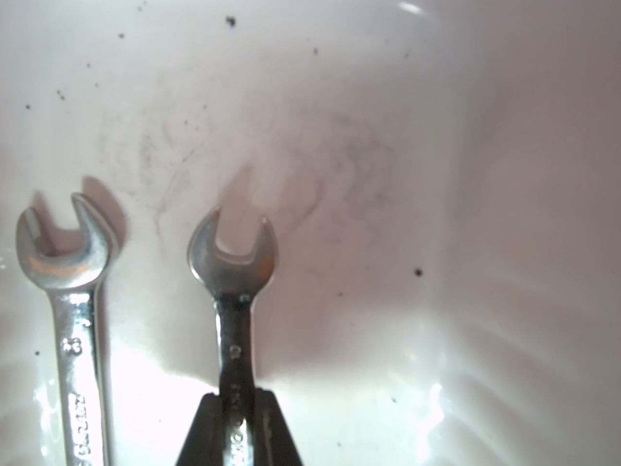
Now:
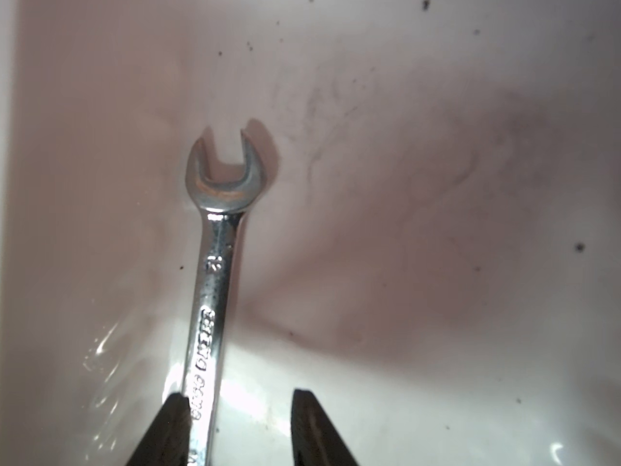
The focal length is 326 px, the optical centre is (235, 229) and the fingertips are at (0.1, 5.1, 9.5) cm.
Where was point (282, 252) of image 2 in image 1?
[148, 312]
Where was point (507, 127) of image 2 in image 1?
[345, 153]
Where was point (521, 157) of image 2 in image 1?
[363, 181]
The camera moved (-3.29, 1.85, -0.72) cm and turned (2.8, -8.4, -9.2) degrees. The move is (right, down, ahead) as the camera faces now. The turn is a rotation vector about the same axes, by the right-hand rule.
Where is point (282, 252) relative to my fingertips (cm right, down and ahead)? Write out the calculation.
In image 1: (148, 312)
Lens distortion: small
Without the rotation = (148, 312) rotated by (-2.8, 8.4, 9.2) degrees = (184, 315)
Shift in x = 184 - 282 = -98 px
Pixels from centre = 184 - 235 = -51 px
Depth = (focal length × move right - pixels from centre × move ahead) / shift = (326 × (-3.29) - (-51) × (-0.72)) / (-98) = (-1072.54 - 36.72) / (-98) = -1109.26 / (-98) = 11.3 cm
Right of the camera = (x - centre x) × depth / focal length = (282 - 235) × 11.3 / 326 = 1.6 cm
Down from the camera = (y - centre y) × depth / focal length = (252 - 229) × 11.3 / 326 = 0.8 cm
From the fingertips = (right, down, depth) - fingertips = (1.6, 0.8, 11.3) - (0.1, 5.1, 9.5) = (1.5, -4.3, 1.8) cm
Between the fingers? no
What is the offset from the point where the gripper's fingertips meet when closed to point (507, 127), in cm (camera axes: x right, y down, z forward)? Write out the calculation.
In image 1: (345, 153)
Lens distortion: small
Without the rotation = (345, 153) rotated by (-2.8, 8.4, 9.2) degrees = (410, 189)
Shift in x = 410 - 507 = -97 px
Pixels from centre = 410 - 235 = 175 px
Depth = (focal length × move right - pixels from centre × move ahead) / shift = (326 × (-3.29) - 175 × (-0.72)) / (-97) = (-1072.54 - (-126)) / (-97) = -946.54 / (-97) = 9.8 cm
Right of the camera ≈ 8.2 cm
Down from the camera ≈ -2.8 cm
From the fingertips = (right, down, depth) - fingertips = (8.2, -2.8, 9.8) - (0.1, 5.1, 9.5) = (8.1, -7.9, 0.3) cm
Between the fingers? no
